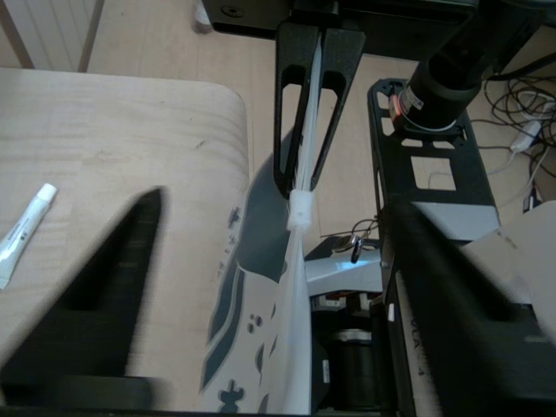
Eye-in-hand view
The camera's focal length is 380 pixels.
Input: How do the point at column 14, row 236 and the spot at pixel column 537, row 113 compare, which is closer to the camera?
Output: the point at column 14, row 236
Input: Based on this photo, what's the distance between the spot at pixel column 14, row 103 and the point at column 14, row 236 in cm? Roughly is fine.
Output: approx. 12 centimetres
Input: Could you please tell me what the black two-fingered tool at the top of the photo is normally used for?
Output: It is normally used for gripping and holding objects.
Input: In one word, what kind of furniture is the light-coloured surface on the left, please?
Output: Table
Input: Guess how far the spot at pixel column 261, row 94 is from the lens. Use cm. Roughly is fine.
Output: approx. 137 centimetres
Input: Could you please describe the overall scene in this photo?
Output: A black two-fingered gripper on a robot arm is holding a pale, bunched-up item that looks like plastic or fabric, with grey and white patterned material hanging beside it. Robot equipment and tangled cables are on the right, and a pale table with a small tube on it is on the left. Large, blurry dark shapes fill the lower left and right of the view.
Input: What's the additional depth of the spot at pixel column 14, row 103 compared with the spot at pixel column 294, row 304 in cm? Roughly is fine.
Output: approx. 17 centimetres
